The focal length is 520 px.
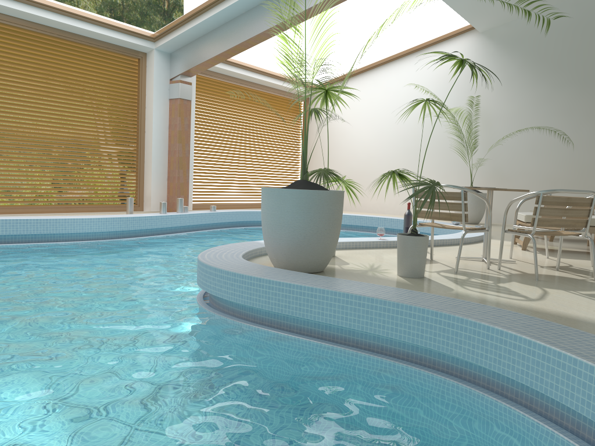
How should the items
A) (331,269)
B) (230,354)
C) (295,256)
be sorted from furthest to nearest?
(331,269), (295,256), (230,354)

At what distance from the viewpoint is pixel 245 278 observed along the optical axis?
3393 mm

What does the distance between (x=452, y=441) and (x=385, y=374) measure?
0.68 metres

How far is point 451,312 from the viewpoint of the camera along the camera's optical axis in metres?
2.59

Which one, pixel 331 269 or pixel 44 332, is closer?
pixel 44 332

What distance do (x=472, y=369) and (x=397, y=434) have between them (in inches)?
30.2

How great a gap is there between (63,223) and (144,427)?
5.66 metres

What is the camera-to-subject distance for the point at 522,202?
17.6 ft

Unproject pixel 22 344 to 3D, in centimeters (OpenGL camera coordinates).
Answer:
(-151, -67, -283)

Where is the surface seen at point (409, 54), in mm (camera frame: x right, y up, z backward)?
(2678, 4020, -12272)

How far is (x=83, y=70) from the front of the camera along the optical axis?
903 centimetres

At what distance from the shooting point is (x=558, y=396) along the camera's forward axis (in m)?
2.05

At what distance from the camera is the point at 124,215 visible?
25.9ft

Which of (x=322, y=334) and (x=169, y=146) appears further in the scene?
(x=169, y=146)

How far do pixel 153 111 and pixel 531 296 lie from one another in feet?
26.3

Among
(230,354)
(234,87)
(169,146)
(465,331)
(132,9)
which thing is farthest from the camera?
(132,9)

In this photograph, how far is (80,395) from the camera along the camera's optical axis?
2.22 metres

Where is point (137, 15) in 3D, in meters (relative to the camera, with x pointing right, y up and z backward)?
(-6.05, 7.83, -19.49)

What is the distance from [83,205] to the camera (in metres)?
8.97

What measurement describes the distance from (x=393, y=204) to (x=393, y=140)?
1.55 meters

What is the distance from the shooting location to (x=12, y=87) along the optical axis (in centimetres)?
812

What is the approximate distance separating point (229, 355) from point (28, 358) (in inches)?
40.1

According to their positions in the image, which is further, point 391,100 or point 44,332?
point 391,100
